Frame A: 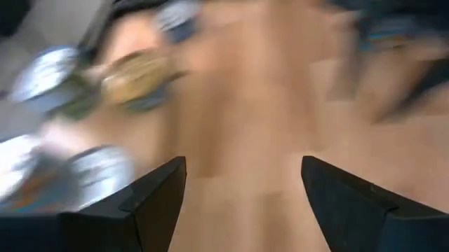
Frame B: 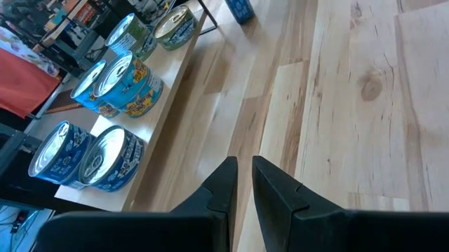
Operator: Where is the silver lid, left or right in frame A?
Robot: left
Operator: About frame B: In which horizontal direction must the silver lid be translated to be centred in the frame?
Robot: right
